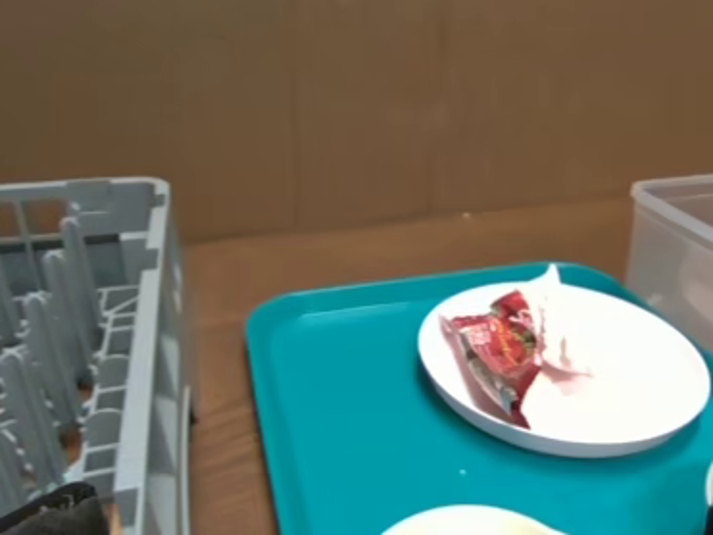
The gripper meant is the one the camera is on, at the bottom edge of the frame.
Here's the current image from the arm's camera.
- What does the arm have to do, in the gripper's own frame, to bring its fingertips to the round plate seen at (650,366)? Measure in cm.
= right 16.3, then down 15.3, then forward 28.5
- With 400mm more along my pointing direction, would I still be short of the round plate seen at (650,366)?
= Nope.
